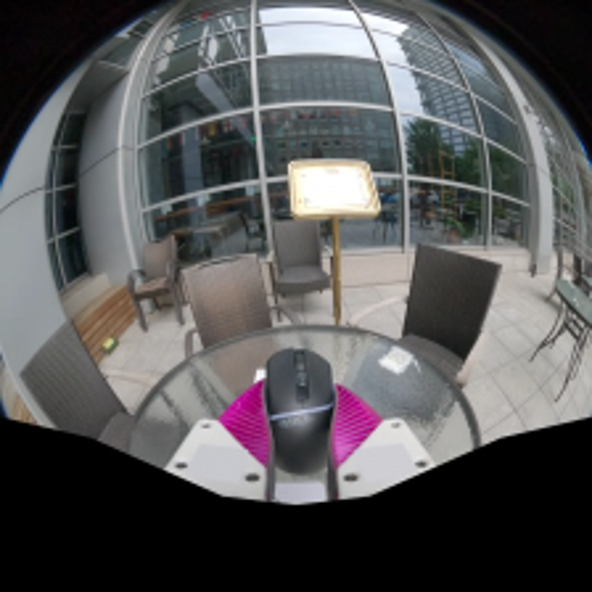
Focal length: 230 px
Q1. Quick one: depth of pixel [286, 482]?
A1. 338 millimeters.

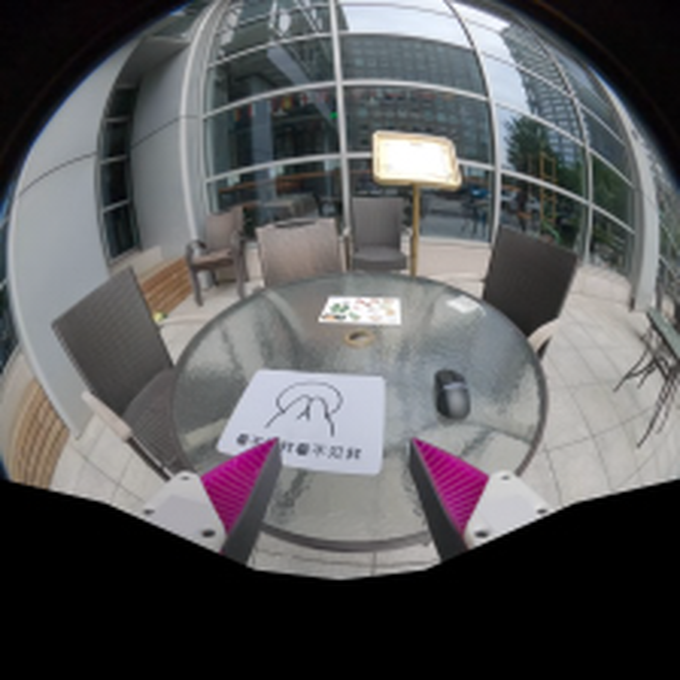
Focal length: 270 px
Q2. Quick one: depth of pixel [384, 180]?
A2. 1075 millimeters.

